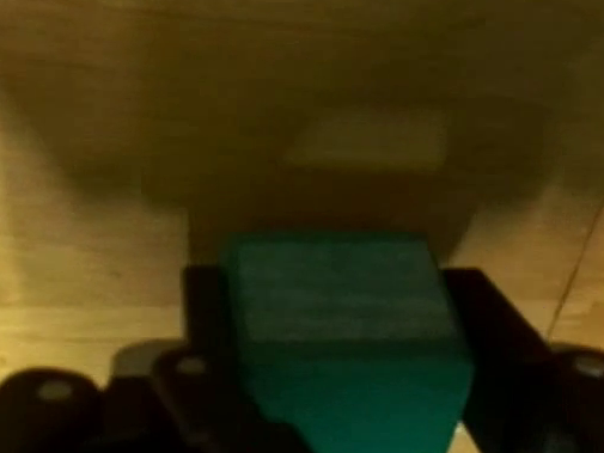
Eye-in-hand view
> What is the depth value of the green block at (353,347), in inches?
5.3
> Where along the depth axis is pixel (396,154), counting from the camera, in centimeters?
15.5
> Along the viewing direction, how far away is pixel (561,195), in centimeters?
16.5
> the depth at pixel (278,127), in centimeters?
14.9
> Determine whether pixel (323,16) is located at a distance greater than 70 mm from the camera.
Yes.
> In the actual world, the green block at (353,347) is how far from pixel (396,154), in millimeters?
38
